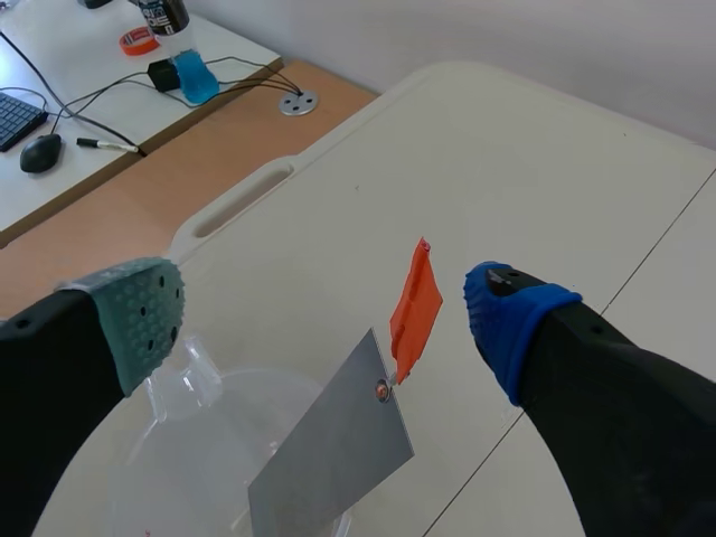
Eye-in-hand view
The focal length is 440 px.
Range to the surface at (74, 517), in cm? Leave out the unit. 24.6
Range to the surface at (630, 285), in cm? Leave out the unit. 28.4
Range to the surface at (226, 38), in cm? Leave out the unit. 96.7
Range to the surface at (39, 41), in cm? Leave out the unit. 108.2
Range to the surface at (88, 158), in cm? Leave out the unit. 78.0
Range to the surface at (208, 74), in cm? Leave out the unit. 83.6
